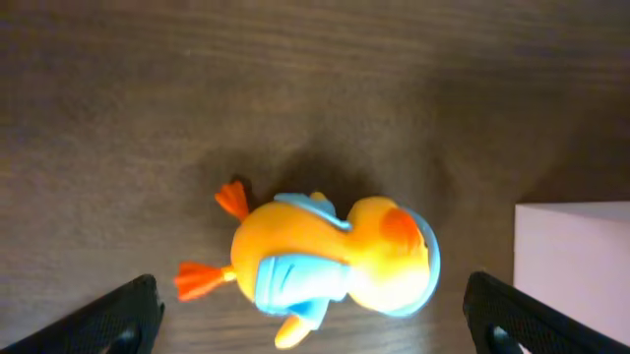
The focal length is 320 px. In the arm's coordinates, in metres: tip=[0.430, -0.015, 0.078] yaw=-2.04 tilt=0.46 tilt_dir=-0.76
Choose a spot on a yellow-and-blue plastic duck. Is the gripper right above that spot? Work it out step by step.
Yellow-and-blue plastic duck: at (340, 260)
Where the gripper would land: (300, 256)
Error right in the image ≈ 0.019 m
Error up in the image ≈ -0.004 m
Image right, in the arm's axes = (cos(yaw), sin(yaw)) = (cos(-2.04), sin(-2.04)) = (-0.452, -0.892)
Image up, in the arm's axes = (-sin(yaw), cos(yaw)) = (0.892, -0.452)
Move = error right · image right + error up · image up = 0.019 · (-0.452, -0.892) + (-0.004) · (0.892, -0.452) = (-0.012, -0.015) m
New position = tip + move = (0.430, -0.015) + (-0.012, -0.015) = (0.418, -0.030) m
Length of the move = √((-0.012)² + (-0.015)²) = 0.019 m
Lined up (within 0.02 m)? 0.019 < 0.02, so yes
